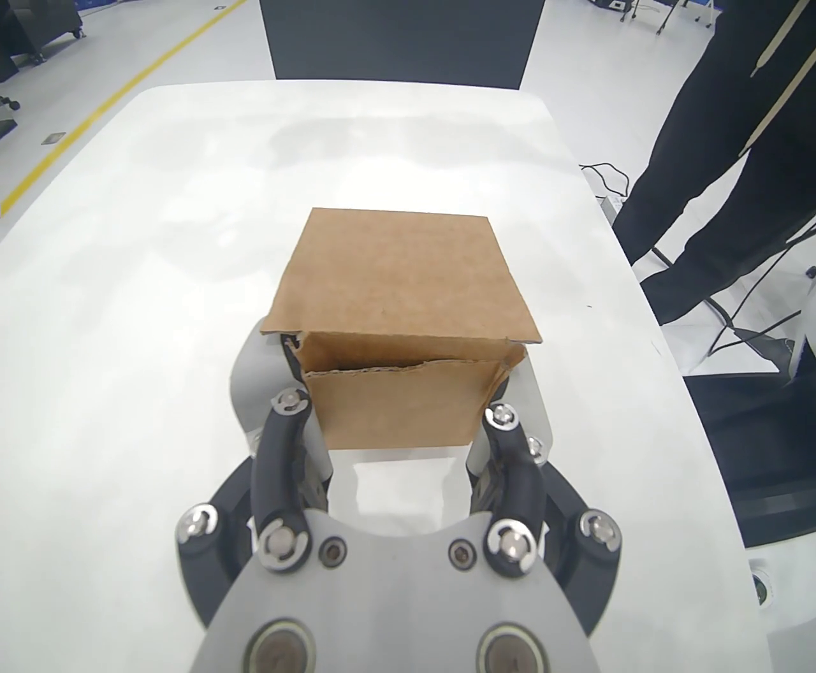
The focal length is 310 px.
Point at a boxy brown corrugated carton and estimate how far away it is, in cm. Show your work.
Position in the image: (409, 314)
Edge pixels: (261, 325), (540, 338)
Apparent size = sqrt((540 - 261)^2 + (338 - 325)^2) = 279 px
Real size ≈ 8.1 cm
Distance from the camera = focal length * real size / apparent size = 310 * 8.1 / 279 = 9.0 cm
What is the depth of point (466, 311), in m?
0.095
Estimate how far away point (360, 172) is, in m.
0.317
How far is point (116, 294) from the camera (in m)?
0.232
